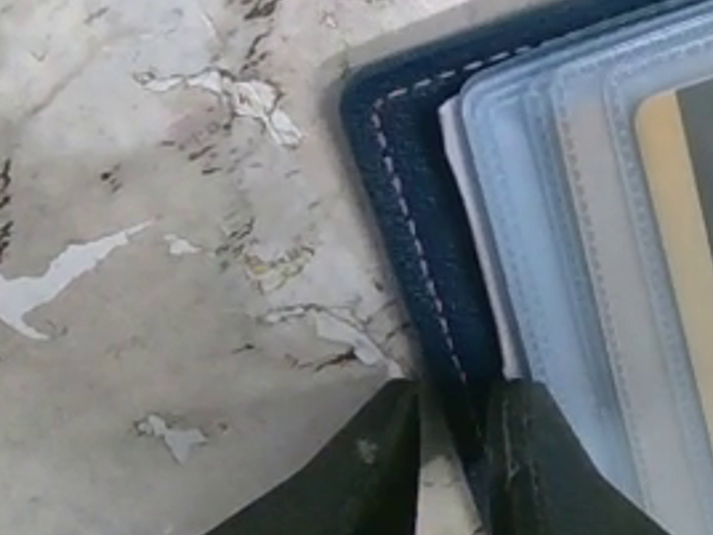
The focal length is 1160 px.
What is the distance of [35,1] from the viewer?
0.398 ft

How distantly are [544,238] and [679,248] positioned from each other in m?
0.02

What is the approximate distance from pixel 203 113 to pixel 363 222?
23mm

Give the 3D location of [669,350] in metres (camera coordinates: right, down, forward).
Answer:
(0.040, 0.010, 0.142)

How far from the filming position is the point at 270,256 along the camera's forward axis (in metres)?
0.14

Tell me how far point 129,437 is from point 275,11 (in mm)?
54

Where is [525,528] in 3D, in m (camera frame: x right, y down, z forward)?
(0.014, 0.021, 0.092)

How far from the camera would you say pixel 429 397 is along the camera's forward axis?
0.501ft

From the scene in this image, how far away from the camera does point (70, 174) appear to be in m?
0.13

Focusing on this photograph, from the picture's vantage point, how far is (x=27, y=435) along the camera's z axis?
141 mm

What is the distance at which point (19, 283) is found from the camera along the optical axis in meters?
0.13

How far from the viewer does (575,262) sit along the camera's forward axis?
0.444 ft

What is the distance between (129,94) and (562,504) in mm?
64

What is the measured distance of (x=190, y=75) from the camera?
128mm

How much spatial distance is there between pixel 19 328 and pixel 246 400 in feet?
0.09

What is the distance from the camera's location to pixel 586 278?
5.38 inches

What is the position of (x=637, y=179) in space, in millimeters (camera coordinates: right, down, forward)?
(33, -10, 131)

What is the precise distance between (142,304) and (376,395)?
0.095ft
